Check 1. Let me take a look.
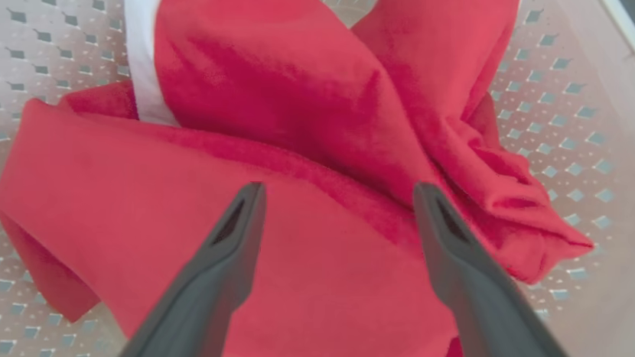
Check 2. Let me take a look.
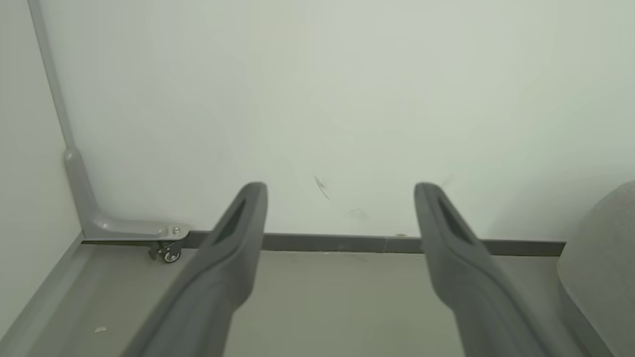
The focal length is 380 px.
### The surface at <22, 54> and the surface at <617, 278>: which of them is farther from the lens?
The surface at <22, 54>

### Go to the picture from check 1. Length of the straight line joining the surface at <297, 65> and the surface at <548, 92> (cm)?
Approximately 12.6 centimeters

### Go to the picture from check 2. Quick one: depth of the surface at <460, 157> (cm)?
Approximately 80.4 centimeters

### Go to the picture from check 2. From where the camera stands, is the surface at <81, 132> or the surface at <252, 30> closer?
The surface at <252, 30>

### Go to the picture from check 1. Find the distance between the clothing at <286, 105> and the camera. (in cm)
Approximately 15.8 centimeters

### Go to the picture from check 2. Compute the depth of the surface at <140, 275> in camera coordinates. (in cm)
Approximately 84.0 centimeters

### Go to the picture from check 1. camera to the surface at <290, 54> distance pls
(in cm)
Approximately 14.1 centimeters

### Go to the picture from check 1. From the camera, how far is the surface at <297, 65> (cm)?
Approximately 14.1 centimeters

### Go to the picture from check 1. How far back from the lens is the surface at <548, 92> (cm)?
Approximately 17.4 centimeters

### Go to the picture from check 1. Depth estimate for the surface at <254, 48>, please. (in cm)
Approximately 14.6 centimeters

